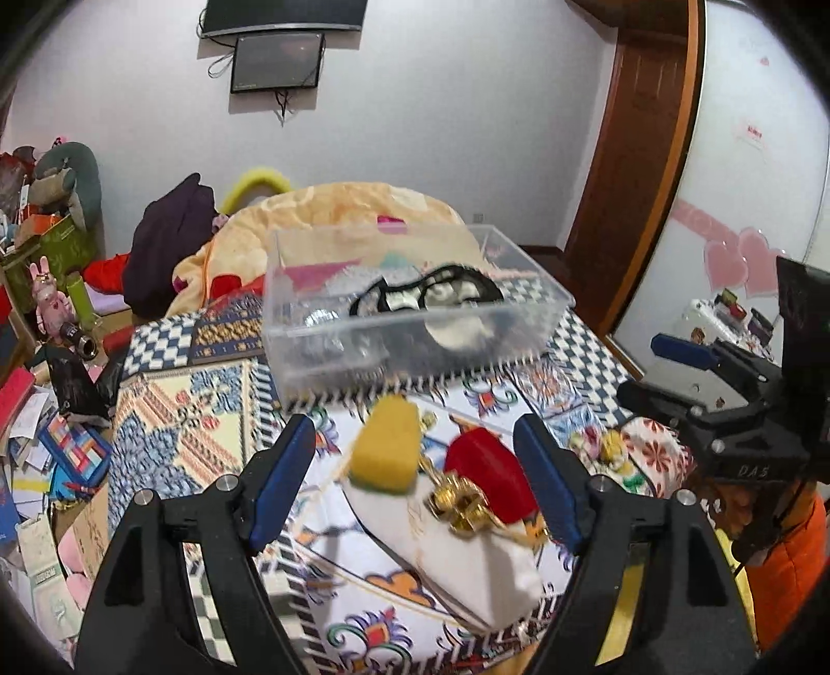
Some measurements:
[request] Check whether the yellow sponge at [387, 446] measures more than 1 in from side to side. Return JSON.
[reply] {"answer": true}
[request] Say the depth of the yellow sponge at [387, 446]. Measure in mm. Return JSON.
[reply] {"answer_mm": 170}
